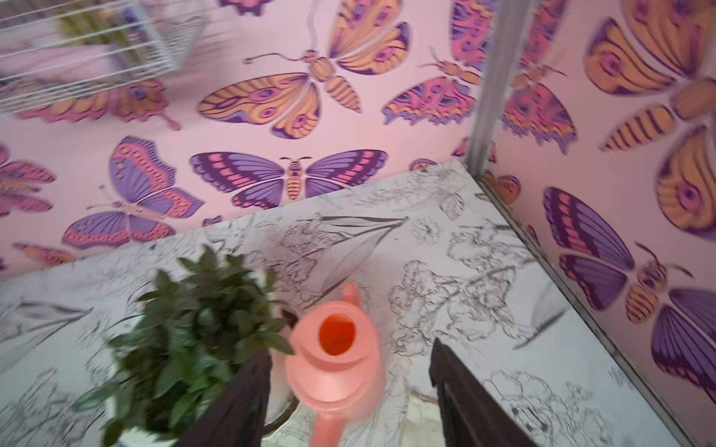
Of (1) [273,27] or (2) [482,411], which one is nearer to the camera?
(2) [482,411]

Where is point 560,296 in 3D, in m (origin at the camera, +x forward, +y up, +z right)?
(0.360, -0.106, 0.299)

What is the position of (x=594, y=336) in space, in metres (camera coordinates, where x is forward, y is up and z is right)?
(0.324, -0.144, 0.313)

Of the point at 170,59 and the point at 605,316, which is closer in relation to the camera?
the point at 170,59

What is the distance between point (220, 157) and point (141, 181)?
15.5 centimetres

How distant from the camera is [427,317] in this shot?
36.9 centimetres

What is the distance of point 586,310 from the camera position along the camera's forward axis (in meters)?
0.383

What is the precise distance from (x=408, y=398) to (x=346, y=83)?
0.442 metres

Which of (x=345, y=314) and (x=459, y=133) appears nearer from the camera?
(x=345, y=314)

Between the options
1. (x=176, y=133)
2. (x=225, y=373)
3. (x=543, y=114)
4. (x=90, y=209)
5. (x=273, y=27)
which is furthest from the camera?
(x=90, y=209)

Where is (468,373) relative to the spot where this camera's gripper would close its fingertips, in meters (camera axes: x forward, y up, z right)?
(-0.018, 0.006, 0.037)

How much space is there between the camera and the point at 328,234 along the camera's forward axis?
1.611ft

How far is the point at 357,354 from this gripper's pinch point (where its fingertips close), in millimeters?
167

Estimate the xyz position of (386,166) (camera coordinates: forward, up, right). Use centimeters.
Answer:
(55.3, 10.5, 7.6)

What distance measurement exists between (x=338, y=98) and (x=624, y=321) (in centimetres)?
51.1

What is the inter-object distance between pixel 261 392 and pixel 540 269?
442 mm

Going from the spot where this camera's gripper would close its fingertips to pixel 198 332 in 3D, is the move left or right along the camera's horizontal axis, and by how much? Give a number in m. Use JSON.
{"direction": "left", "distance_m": 0.125}

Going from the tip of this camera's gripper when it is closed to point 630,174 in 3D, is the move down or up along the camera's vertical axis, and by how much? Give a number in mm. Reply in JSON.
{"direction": "up", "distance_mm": 96}

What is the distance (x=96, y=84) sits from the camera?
216mm

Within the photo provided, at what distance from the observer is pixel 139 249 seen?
1.771 ft

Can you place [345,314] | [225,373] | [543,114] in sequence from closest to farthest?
[225,373] → [345,314] → [543,114]

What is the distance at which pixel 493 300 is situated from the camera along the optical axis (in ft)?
1.214

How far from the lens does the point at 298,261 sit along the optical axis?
0.462 meters

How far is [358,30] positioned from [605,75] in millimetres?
313

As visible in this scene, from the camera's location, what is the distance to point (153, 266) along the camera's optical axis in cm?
50.2

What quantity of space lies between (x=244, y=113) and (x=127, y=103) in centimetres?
16.7

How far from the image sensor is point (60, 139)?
401mm
